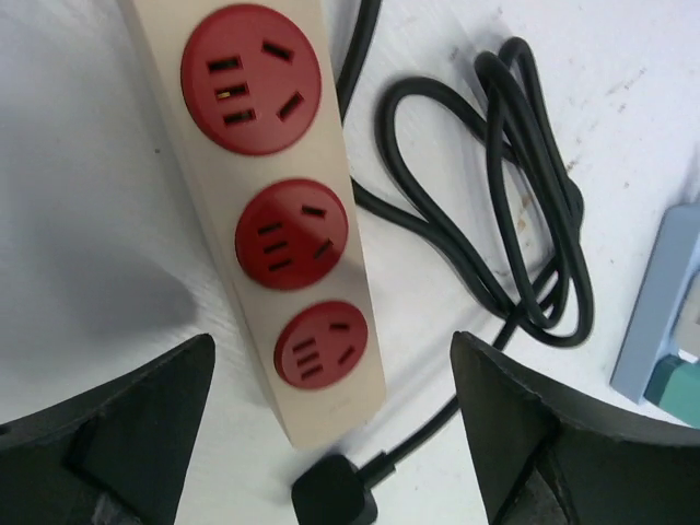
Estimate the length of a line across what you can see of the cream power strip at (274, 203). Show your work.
Actual size ≈ 4.6 cm
Edge pixels: (204, 229), (348, 176)
Size in the image = sqrt((348 - 204)^2 + (229 - 176)^2) = 153 px
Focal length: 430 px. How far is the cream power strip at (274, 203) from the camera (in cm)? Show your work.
Distance = focal length * actual size / size in the image = 430 * 4.6 / 153 = 12.9 cm
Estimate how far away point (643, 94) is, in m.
0.252
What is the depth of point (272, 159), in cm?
11.8
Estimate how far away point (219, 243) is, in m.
0.121
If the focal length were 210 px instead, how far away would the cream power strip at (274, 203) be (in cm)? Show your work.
Distance = focal length * actual size / size in the image = 210 * 4.6 / 153 = 6.3 cm
